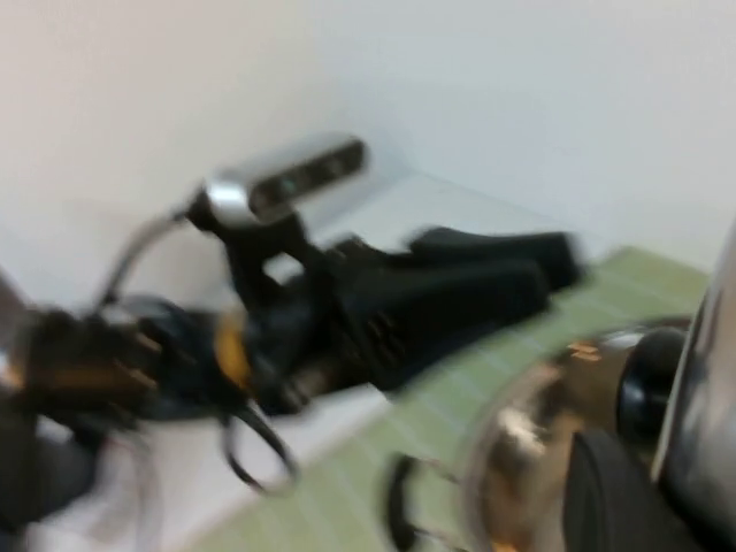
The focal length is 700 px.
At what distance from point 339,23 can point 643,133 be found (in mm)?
548

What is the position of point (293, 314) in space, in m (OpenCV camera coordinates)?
(-0.028, 0.009, 0.269)

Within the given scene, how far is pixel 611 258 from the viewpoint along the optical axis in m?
0.760

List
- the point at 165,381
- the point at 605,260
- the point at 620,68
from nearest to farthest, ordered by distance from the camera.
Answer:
the point at 165,381 < the point at 620,68 < the point at 605,260

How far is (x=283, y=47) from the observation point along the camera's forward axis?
97.8cm

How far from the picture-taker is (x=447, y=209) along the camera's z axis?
103.1 cm

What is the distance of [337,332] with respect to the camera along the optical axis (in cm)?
26.7

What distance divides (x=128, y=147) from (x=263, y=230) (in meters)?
0.702

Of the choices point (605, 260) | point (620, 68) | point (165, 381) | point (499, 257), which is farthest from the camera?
point (605, 260)

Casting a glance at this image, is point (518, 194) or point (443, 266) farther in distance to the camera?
point (518, 194)

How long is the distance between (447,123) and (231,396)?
0.708 metres

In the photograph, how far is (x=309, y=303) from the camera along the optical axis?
0.266 metres

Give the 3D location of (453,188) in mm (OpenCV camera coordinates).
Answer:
(135, -159, 1074)

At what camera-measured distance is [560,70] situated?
0.661 metres

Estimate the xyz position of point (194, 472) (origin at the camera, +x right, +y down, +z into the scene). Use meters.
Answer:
(-0.202, 0.214, 0.827)

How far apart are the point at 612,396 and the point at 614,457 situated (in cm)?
43.2

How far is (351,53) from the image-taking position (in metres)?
1.021

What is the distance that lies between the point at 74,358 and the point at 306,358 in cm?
15.3

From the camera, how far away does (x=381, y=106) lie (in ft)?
3.498

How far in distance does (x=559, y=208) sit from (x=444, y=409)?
0.292m

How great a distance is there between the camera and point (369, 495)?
0.656 metres

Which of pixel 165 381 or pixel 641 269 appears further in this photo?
pixel 641 269
